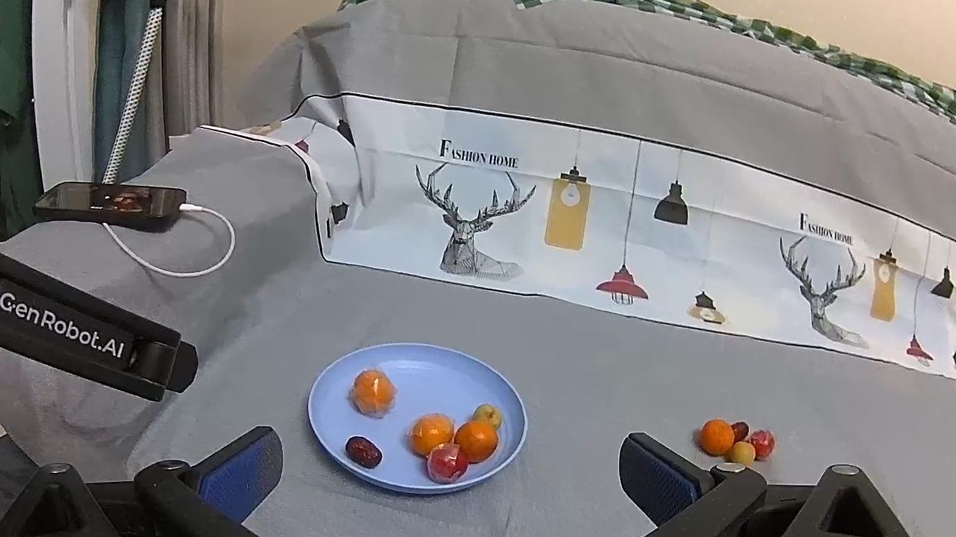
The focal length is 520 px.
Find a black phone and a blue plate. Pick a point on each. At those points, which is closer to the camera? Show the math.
Black phone: pixel (111, 203), depth ≈ 42.4 cm
Blue plate: pixel (401, 363), depth ≈ 53.7 cm
Depths: 42.4 < 53.7
Closer to the camera: black phone
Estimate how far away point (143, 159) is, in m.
0.914
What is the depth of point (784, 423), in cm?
51.0
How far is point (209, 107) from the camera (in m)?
1.061
